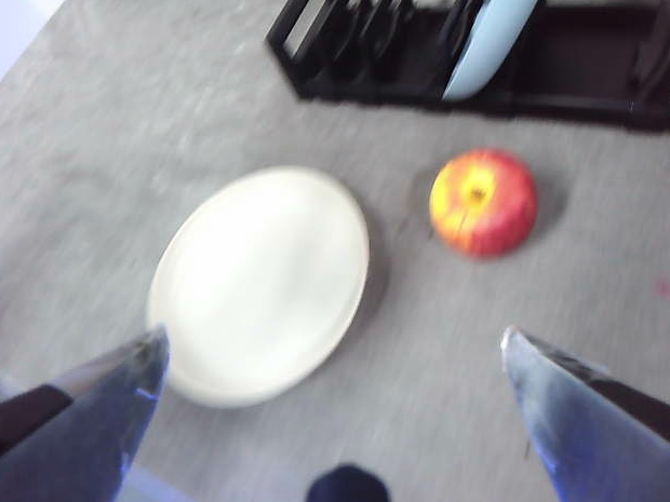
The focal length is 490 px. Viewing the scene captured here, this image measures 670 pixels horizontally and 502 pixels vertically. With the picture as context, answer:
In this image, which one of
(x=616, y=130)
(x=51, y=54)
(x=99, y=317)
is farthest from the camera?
(x=51, y=54)

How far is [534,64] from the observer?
1.381 feet

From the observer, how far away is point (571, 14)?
421 mm

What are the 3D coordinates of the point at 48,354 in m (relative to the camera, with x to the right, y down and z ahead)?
(-0.277, 0.100, 0.478)

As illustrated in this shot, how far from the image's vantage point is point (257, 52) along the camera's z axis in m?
0.582

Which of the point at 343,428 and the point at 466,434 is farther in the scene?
the point at 343,428

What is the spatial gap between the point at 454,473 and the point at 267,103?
15.98 inches

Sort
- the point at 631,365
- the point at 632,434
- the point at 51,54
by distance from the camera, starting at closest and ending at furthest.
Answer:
the point at 632,434
the point at 631,365
the point at 51,54

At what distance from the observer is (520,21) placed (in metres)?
0.311

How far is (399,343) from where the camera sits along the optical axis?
1.177 feet

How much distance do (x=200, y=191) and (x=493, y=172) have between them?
0.309 m

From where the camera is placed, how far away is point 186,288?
1.490ft

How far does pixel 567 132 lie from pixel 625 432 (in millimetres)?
351

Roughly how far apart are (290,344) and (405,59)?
297 mm

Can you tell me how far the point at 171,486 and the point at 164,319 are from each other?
0.460ft

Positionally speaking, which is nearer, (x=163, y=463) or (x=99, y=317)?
(x=163, y=463)

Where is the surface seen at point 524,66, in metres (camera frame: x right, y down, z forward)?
(0.165, -0.161, 0.422)

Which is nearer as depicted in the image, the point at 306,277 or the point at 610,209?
the point at 610,209

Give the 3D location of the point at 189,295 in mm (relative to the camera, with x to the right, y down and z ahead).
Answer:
(-133, 41, 449)

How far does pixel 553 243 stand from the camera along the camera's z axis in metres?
0.351

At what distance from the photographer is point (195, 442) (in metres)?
0.381

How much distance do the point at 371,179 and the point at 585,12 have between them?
0.759 feet

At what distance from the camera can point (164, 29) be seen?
0.680 metres
